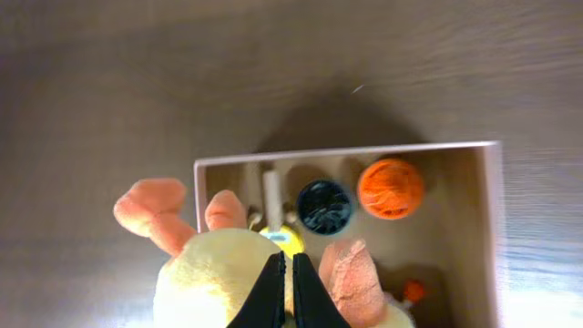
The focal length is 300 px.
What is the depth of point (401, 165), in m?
0.248
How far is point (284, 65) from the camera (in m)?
0.294
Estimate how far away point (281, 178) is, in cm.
29.3
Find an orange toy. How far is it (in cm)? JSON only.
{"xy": [392, 188], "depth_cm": 24.4}
